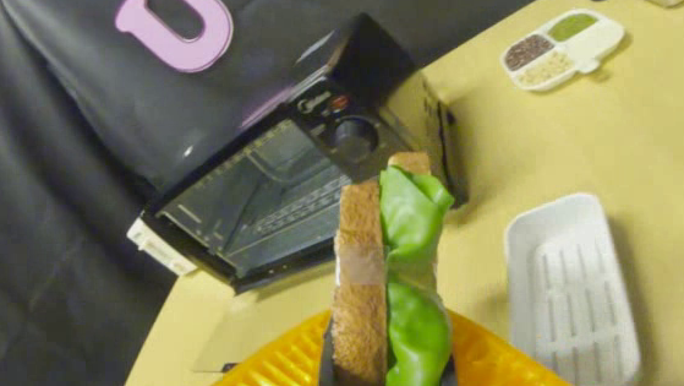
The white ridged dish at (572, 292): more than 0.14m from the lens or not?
yes
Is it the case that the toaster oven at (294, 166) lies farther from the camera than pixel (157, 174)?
no
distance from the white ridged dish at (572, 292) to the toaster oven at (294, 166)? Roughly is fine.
0.49m
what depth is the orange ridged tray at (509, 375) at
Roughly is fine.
0.09m
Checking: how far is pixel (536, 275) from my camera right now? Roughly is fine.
0.25m
